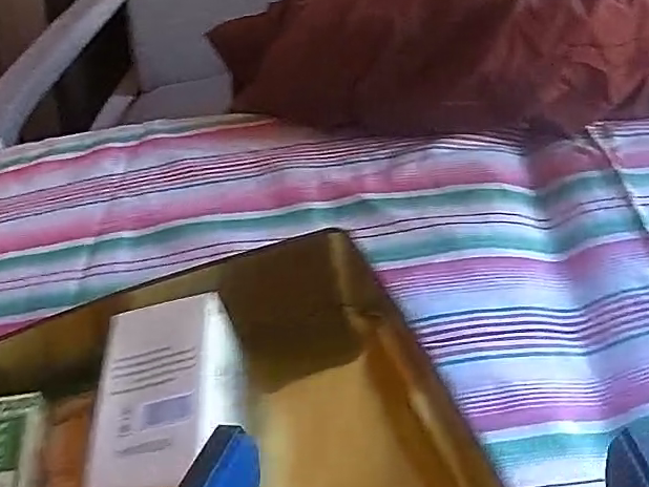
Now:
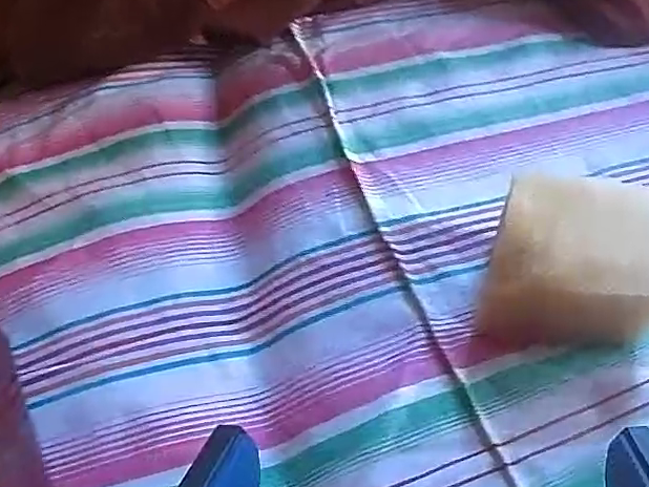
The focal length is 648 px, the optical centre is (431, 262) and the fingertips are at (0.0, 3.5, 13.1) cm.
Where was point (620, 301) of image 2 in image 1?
out of view
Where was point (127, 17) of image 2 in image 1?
[477, 95]
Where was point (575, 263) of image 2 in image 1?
out of view
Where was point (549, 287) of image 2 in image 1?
out of view
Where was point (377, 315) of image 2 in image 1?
out of view
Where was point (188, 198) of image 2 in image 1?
[526, 241]
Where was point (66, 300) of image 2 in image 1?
[435, 298]
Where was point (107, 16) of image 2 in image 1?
[462, 91]
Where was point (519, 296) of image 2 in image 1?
out of view
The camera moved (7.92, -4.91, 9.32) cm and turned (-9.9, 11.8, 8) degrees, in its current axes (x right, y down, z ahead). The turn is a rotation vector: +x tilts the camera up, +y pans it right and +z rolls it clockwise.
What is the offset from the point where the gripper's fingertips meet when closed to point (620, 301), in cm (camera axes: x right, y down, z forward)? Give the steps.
Match in image 1: out of view, so can't triangulate
Depth by eye ≈ 21.2 cm
Right of the camera ≈ 6.4 cm
Down from the camera ≈ 1.3 cm
From the fingertips = (right, down, depth) - fingertips = (6.4, 1.3, 21.2) - (0.0, 3.5, 13.1) = (6.4, -2.2, 8.1) cm
Between the fingers? no
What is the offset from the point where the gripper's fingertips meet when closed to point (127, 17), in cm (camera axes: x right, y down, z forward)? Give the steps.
Match in image 1: (477, 95)
Lens distortion: too large to triangulate
Depth by eye ≈ 27.6 cm
Right of the camera ≈ -14.9 cm
Down from the camera ≈ -12.0 cm
From the fingertips = (right, down, depth) - fingertips = (-14.9, -12.0, 27.6) - (0.0, 3.5, 13.1) = (-14.9, -15.5, 14.5) cm
Between the fingers? no
